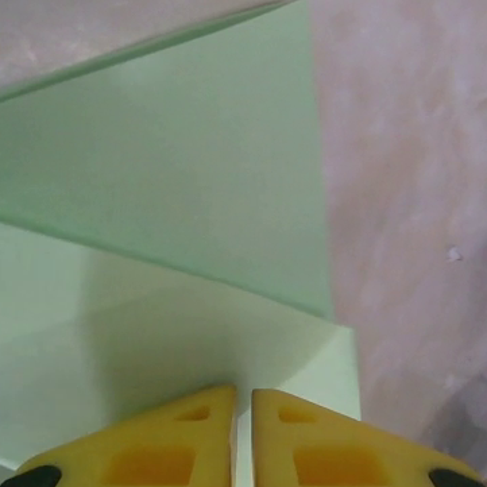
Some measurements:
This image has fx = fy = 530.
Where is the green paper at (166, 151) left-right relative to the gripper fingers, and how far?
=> 0.4 in to the left
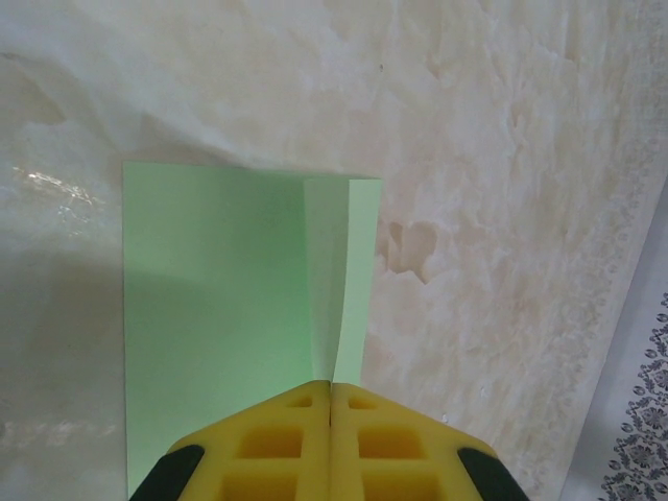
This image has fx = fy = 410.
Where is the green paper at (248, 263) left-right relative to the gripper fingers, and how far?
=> 1.0 in to the left
